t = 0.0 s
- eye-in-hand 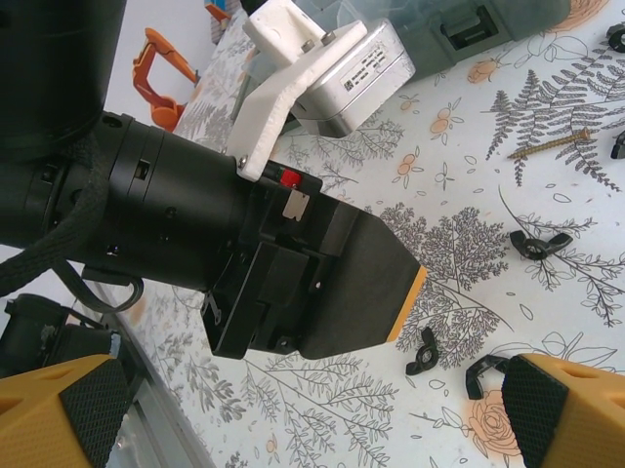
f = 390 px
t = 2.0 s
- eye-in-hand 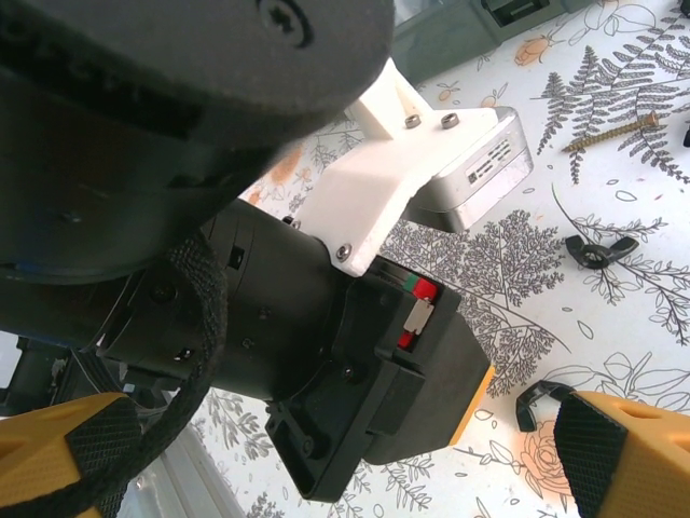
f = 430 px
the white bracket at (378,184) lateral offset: 0.9 centimeters to the right
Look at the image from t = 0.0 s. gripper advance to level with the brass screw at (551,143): 13.1 centimeters
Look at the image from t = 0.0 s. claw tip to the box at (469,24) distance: 23.1 centimeters
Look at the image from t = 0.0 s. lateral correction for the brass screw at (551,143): right
